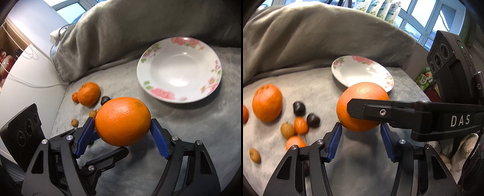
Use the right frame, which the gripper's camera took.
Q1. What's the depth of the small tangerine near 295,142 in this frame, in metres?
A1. 0.088 metres from the camera.

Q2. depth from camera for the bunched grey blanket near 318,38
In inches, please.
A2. Approximately 7.0 inches.

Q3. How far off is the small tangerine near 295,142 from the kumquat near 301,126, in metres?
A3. Best guess: 0.035 metres.

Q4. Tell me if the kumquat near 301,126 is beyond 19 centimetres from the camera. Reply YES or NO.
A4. NO

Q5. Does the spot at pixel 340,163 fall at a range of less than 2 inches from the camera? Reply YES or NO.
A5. NO

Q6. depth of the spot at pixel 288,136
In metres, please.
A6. Around 0.100 metres.

